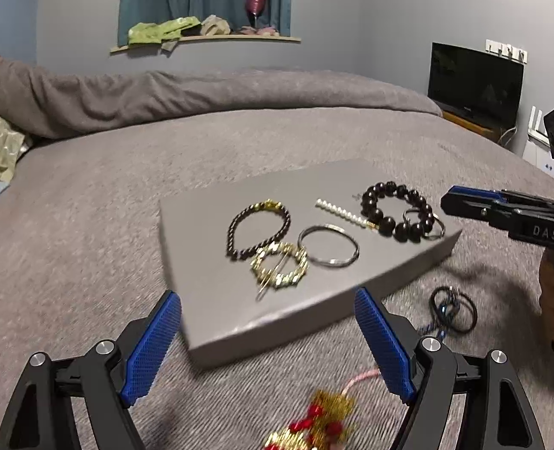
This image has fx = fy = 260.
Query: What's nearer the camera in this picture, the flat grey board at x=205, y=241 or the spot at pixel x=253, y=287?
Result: the spot at pixel x=253, y=287
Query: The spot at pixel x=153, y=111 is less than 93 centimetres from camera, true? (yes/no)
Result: yes
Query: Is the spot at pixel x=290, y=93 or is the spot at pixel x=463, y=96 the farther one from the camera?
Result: the spot at pixel x=463, y=96
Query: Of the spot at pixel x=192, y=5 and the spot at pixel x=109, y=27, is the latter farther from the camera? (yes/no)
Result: no
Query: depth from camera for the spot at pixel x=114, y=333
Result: 16.4 centimetres
